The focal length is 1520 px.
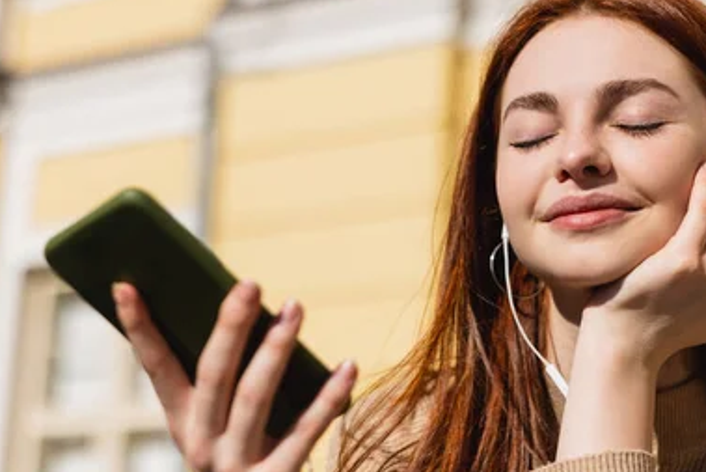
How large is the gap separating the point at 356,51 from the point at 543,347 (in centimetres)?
359

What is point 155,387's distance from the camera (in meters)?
1.04

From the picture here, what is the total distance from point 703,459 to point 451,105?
11.2ft

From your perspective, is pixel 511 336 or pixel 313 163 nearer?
pixel 511 336

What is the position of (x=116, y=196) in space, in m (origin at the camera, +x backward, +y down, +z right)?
(-1.03, -0.03, -0.16)

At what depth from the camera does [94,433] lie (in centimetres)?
572

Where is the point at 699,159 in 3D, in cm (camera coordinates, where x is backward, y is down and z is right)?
(-155, -8, 35)

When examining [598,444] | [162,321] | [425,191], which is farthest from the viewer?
[425,191]

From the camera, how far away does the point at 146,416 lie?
5619 millimetres

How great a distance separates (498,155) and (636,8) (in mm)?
210

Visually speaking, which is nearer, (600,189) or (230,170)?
(600,189)

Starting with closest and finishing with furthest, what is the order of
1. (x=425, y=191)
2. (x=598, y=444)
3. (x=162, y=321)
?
(x=162, y=321)
(x=598, y=444)
(x=425, y=191)

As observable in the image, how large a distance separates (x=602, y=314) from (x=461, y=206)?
0.29 metres

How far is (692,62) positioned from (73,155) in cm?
445

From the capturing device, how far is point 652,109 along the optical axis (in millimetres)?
1531

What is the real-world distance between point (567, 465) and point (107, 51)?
15.3 feet

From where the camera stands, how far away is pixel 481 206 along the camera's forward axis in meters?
1.71

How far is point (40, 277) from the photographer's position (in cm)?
586

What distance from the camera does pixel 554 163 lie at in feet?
4.97

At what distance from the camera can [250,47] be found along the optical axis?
538cm

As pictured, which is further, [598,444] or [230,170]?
[230,170]

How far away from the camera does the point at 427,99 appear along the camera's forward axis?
16.3 ft

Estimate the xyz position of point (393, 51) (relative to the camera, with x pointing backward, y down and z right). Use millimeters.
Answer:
(-5087, -617, 137)
